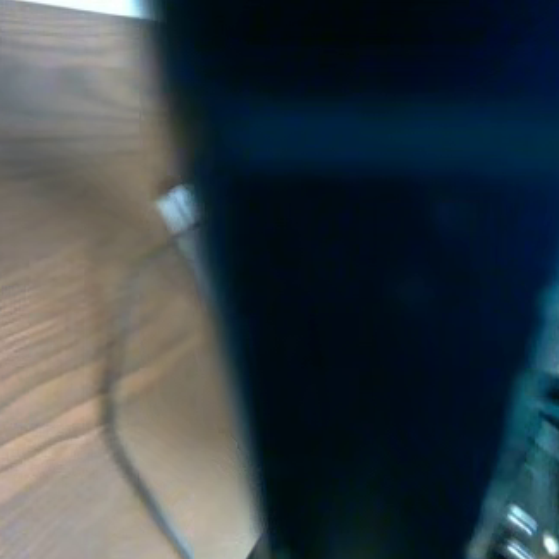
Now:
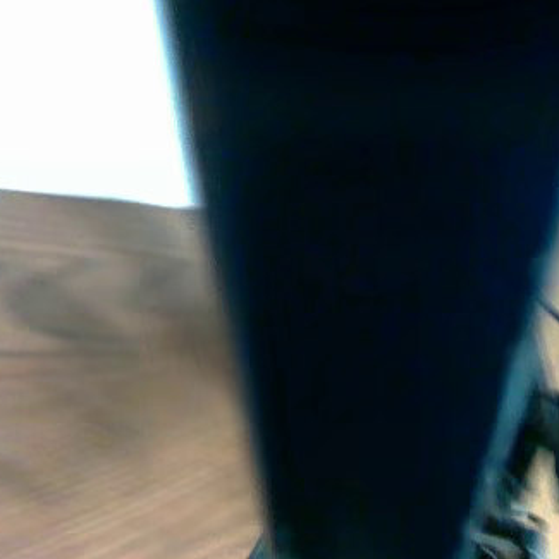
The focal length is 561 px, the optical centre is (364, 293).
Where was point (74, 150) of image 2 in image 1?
out of view
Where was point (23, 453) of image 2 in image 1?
out of view
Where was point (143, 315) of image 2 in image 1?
out of view
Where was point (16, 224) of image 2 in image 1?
out of view
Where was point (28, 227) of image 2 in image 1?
out of view
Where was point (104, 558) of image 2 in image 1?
out of view
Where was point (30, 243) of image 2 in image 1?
out of view
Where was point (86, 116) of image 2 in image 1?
out of view
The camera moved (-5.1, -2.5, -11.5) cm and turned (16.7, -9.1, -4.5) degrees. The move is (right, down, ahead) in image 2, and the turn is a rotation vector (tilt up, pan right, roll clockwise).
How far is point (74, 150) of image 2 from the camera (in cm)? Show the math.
Same point in image 1: out of view, so can't triangulate
Depth by eye ≈ 43.0 cm
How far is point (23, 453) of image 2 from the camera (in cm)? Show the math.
Same point in image 1: out of view, so can't triangulate
Depth by eye ≈ 36.2 cm
